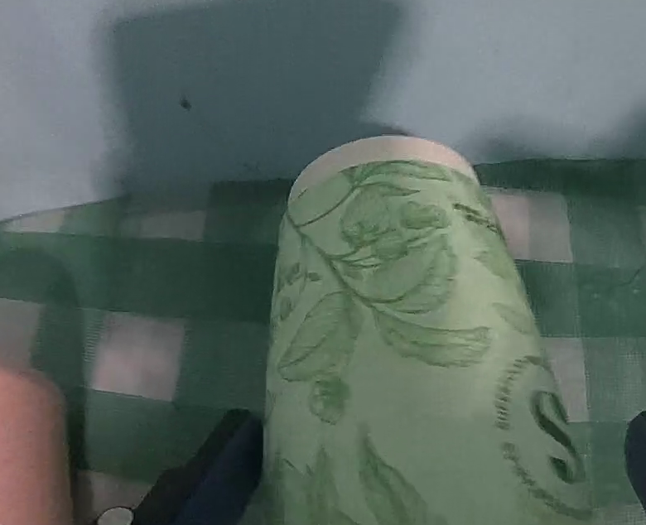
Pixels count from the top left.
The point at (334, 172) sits 5.0 in from the camera.
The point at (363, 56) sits 6.1 in from the camera.
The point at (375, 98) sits 6.8 in from the camera.
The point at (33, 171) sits 8.1 in from the camera.
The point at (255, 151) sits 7.8 in from the camera.
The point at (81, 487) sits 6.3 in from the camera.
